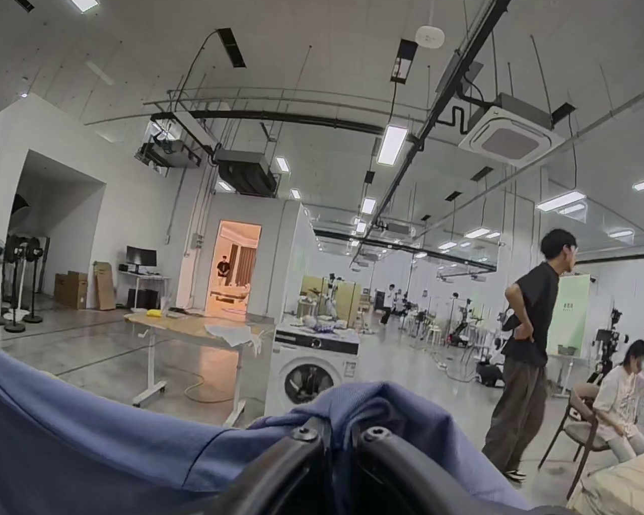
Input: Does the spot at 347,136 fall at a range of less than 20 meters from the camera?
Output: Yep
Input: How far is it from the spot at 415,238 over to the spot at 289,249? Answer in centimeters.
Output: The spot at 415,238 and the spot at 289,249 are 382.1 centimeters apart.
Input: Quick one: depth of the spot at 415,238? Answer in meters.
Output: In camera coordinates, the spot at 415,238 has a depth of 8.264 meters.
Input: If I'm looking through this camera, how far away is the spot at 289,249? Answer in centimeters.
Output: The depth of the spot at 289,249 is 692.1 centimeters.
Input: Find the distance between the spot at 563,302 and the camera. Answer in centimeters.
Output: The spot at 563,302 appears at a camera distance of 390.9 centimeters.
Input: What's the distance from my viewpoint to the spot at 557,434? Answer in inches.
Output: The distance from the camera to the spot at 557,434 is 54.3 inches.
